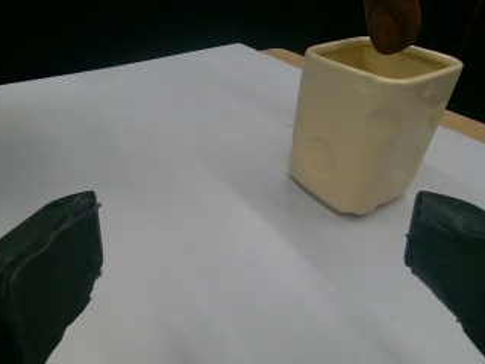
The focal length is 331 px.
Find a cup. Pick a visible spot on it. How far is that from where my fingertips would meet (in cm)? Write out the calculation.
Where the fingertips would meet: pixel (251, 201), depth ≈ 11.2 cm
Cup: pixel (367, 129), depth ≈ 20.3 cm
Forward = object depth - fingertip depth = 20.3 - 11.2 = 9.1 cm
Right of the fingertips ≈ 7.9 cm
Down from the fingertips ≈ -3.9 cm
Straight-line distance = √(forward² + right² + down²) = √(9.1² + 7.9² + (-3.9)²) = 12.7 cm
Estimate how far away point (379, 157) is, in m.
0.212
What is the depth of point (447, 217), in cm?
7.3
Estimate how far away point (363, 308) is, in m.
0.192
